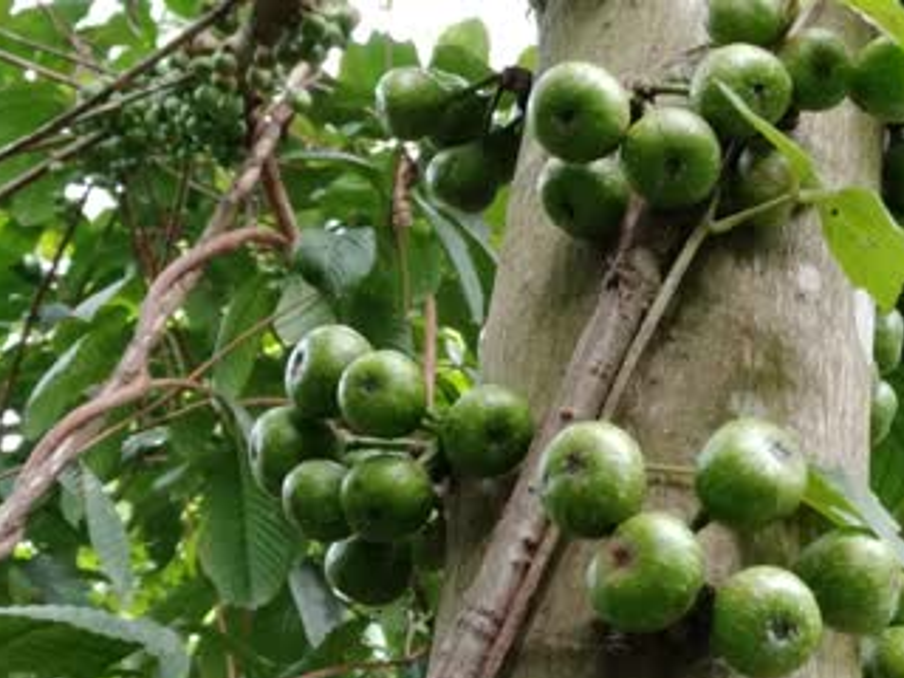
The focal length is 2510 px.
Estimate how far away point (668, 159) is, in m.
0.74
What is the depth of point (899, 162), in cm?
83.7
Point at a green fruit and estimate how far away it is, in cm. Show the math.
Location: (645, 574)
Opposite edges: (605, 620), (687, 529)
Size in the image = sqrt((687 - 605)^2 + (620 - 529)^2) = 122 px
True size ≈ 3.2 cm
Depth = focal length * true size / size in the image = 2510 * 3.2 / 122 = 65.8 cm
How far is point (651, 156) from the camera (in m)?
0.74
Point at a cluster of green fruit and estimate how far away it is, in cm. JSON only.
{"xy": [764, 594], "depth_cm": 66.8}
